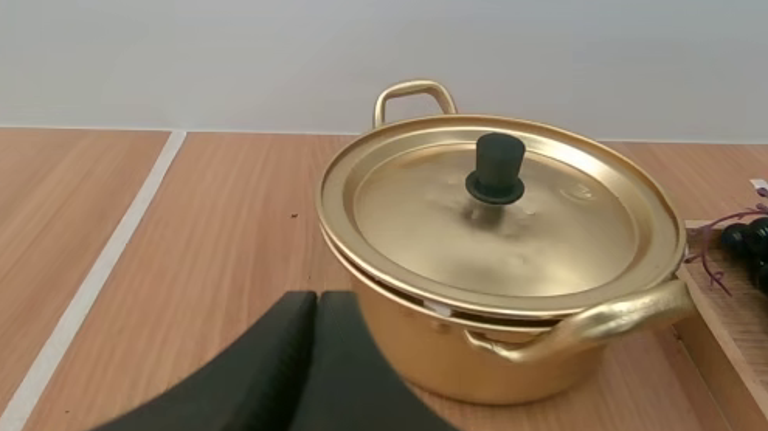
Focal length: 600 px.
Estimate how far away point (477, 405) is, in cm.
27.3
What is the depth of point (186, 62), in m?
0.47
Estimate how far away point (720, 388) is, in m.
0.28
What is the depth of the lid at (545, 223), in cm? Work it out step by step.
Actual span ~ 16.5 cm
Edge pixels: (321, 191), (685, 243)
Apparent span = sqrt((685 - 321)**2 + (243 - 191)**2) = 368 px
Distance from the camera = focal length * actual span / apparent span = 600 * 16.5 / 368 = 26.9 cm
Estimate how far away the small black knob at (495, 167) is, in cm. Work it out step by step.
Actual span ~ 3.3 cm
Edge pixels: (494, 204), (496, 134)
Apparent span = sqrt((496 - 494)**2 + (204 - 134)**2) = 70 px
Distance from the camera = focal length * actual span / apparent span = 600 * 3.3 / 70 = 28.3 cm
